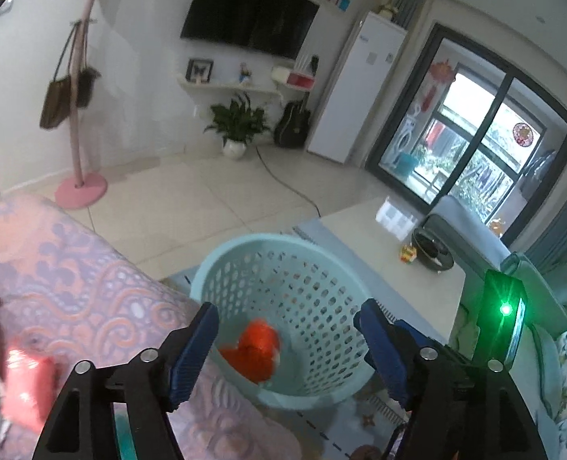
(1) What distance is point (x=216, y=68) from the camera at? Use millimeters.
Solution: around 1434 millimeters
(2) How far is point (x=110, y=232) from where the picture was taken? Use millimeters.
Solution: around 1011 millimeters
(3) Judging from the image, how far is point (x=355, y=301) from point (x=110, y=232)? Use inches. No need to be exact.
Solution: around 46 inches
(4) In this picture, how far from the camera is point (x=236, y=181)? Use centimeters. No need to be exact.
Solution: around 167 centimeters
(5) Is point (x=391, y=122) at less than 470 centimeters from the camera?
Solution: yes
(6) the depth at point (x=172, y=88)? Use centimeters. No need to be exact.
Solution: around 133 centimeters
